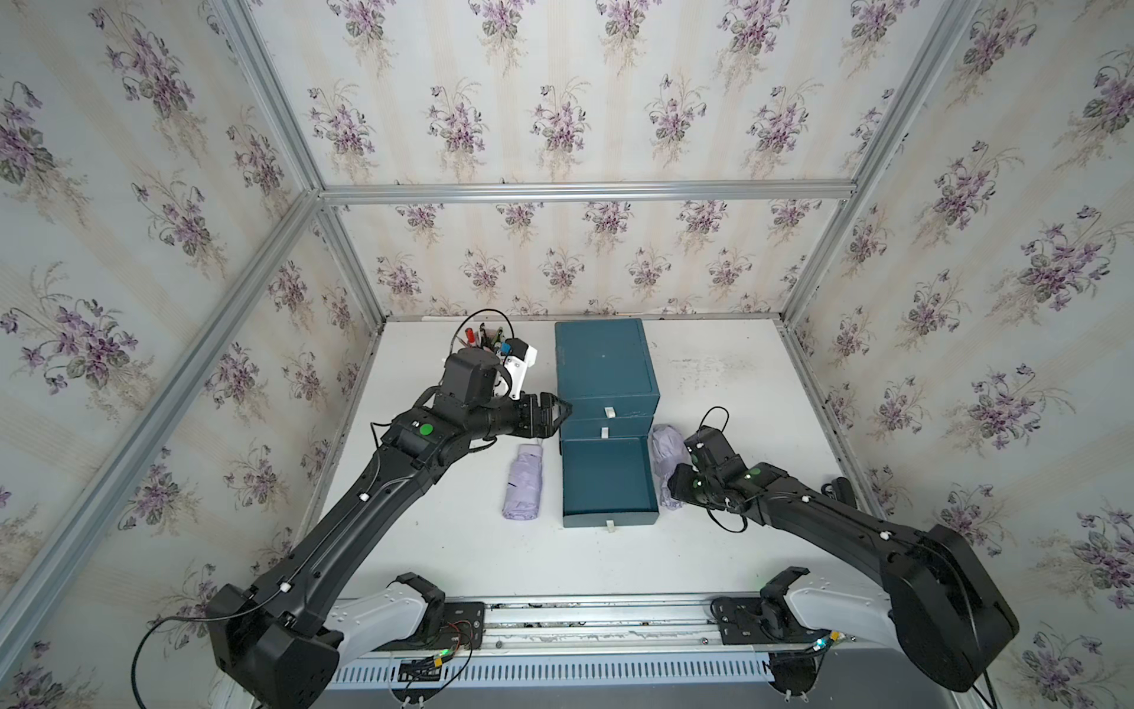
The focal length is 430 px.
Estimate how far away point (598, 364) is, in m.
0.838
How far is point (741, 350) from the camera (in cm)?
116.7
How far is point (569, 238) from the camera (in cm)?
109.1
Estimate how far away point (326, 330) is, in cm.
103.2
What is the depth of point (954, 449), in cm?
78.3
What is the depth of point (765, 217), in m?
1.054
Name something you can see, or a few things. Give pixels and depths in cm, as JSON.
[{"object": "aluminium rail beam", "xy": [643, 625], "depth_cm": 76.1}]
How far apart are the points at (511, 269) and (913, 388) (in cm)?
94.5
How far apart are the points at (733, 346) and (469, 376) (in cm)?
87.4
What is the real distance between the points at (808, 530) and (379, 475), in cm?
52.1
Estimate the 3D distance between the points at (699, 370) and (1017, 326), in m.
0.579
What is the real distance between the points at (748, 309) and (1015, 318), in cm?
62.7
